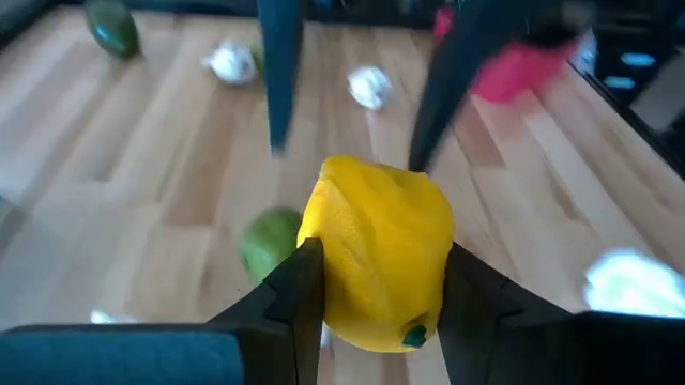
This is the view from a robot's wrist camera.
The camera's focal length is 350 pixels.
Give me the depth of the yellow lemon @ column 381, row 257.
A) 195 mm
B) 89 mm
B
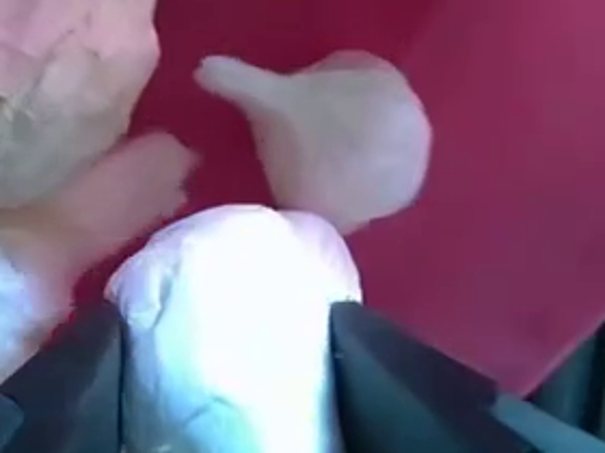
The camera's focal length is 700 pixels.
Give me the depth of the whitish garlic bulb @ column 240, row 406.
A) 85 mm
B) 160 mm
A
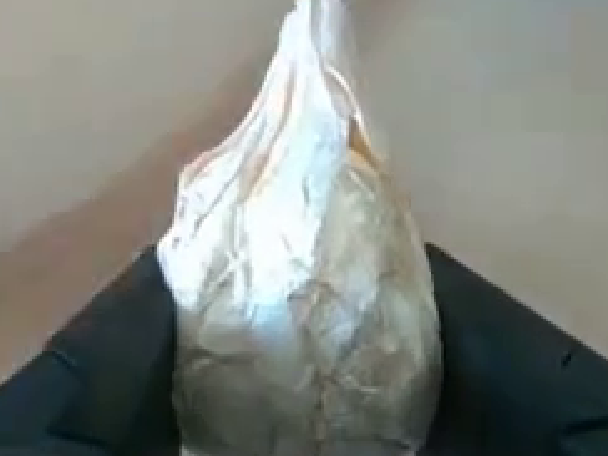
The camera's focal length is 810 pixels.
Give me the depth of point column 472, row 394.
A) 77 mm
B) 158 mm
A
